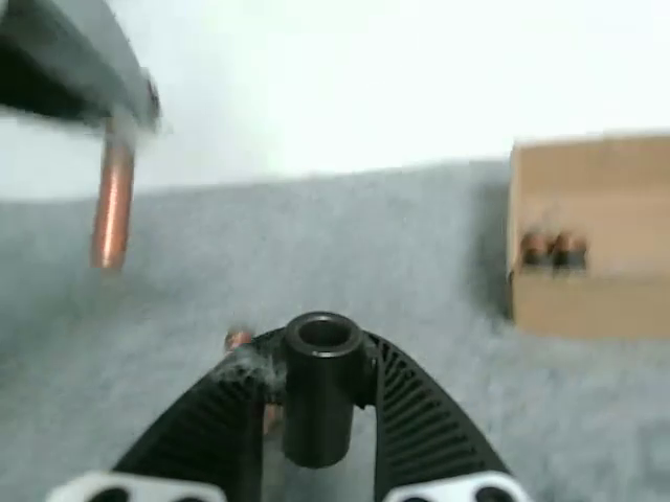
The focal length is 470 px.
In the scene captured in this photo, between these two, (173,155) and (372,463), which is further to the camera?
(173,155)

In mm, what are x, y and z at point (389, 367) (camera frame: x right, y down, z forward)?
(10, 27, 111)

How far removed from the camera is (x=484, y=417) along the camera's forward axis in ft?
0.750

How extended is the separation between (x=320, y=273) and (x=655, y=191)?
0.864 feet

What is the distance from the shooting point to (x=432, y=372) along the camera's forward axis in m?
0.257

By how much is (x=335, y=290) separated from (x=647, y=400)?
0.637 feet

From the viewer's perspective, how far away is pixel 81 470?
246 mm

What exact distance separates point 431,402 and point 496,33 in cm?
39.2

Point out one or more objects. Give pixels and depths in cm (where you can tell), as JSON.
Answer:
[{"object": "black sleeve", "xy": [317, 389], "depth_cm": 11.0}, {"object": "held bolt", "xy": [112, 204]}]

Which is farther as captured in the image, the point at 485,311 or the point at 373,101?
the point at 373,101

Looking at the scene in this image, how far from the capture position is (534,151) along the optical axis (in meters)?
0.364

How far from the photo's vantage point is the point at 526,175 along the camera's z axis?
376 mm

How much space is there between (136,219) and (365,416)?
1.255 feet

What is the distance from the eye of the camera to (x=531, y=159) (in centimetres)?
36.8

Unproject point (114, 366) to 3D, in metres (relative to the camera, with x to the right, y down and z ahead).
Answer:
(-0.152, 0.075, 0.309)

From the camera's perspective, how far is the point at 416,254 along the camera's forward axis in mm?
357

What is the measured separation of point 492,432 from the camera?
221 millimetres

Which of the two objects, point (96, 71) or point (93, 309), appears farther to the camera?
point (93, 309)
